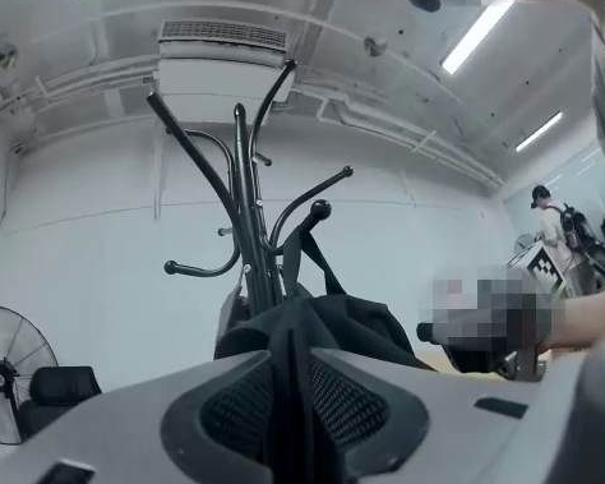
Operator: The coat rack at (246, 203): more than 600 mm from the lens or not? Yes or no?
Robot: no
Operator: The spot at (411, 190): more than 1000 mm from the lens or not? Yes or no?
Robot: yes
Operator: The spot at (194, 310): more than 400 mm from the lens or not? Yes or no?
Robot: yes
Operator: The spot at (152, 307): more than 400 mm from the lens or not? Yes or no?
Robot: yes
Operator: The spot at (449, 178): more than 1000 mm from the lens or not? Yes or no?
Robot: yes
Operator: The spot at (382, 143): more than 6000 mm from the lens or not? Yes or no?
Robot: no
